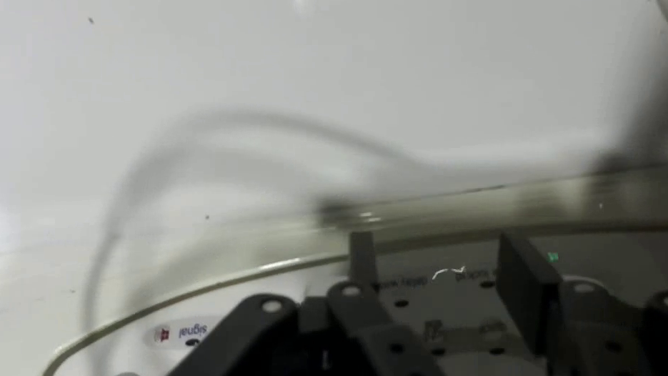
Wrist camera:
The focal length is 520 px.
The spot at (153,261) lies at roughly 25.2 centimetres from the camera.
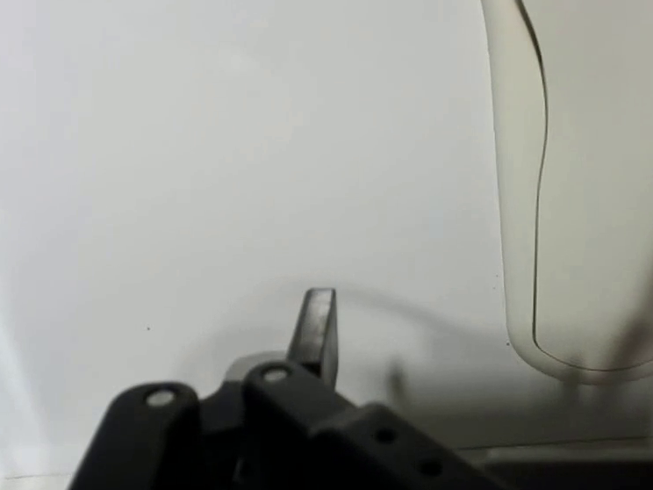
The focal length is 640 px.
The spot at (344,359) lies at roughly 40.2 centimetres from the camera.
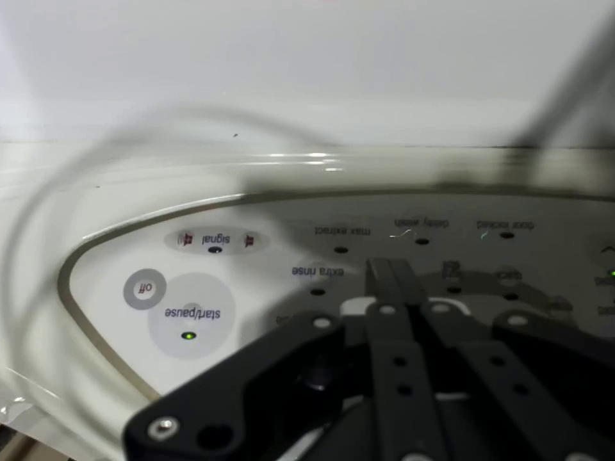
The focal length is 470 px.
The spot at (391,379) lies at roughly 9.2 centimetres from the camera.
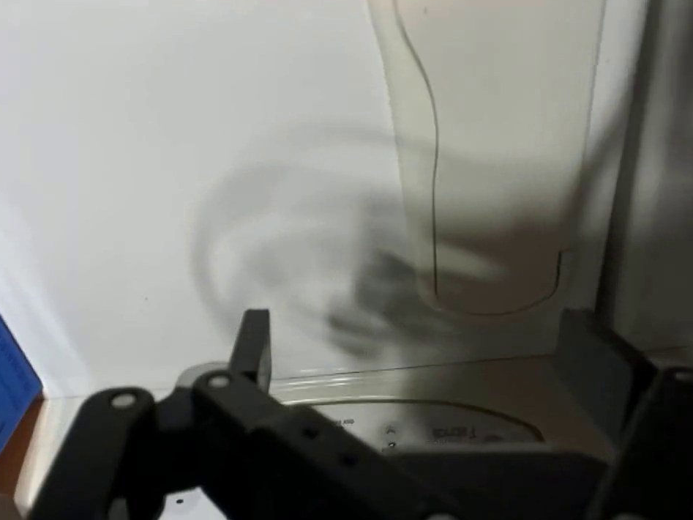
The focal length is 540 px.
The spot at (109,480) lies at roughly 8.4 centimetres from the camera.
